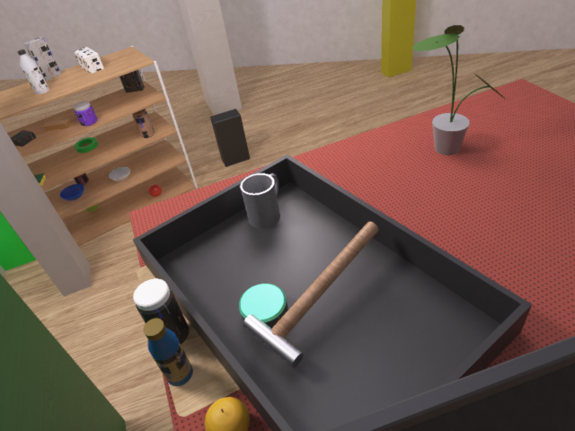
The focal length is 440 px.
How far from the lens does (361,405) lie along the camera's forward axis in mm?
655

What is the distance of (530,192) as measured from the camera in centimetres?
95.3

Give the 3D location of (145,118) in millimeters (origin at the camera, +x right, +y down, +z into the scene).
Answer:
(-725, -499, 2257)

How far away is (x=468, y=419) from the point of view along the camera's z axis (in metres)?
0.200

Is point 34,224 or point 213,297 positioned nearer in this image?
point 213,297

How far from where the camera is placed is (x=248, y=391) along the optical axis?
2.089ft

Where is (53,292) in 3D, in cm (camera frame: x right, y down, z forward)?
(-112.0, 36.8, 211.0)

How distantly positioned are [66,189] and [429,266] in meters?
2.115

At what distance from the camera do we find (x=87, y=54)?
2060 millimetres

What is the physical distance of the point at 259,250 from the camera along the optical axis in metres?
0.922

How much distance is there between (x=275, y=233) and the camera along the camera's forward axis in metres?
0.954

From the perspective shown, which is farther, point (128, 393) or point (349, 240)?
point (128, 393)

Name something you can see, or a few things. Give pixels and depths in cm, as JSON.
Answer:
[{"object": "hammer", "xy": [306, 302], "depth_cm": 73.2}, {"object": "bottle", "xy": [167, 353], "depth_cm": 65.7}, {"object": "mug", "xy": [263, 202], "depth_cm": 92.1}, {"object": "can", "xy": [264, 303], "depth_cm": 77.2}]

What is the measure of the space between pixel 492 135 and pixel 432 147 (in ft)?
0.527

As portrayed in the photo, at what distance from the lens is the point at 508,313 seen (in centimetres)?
69.8

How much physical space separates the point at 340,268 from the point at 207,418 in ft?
1.038

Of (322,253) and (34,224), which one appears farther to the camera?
(34,224)

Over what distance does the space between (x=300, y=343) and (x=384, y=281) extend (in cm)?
19.9
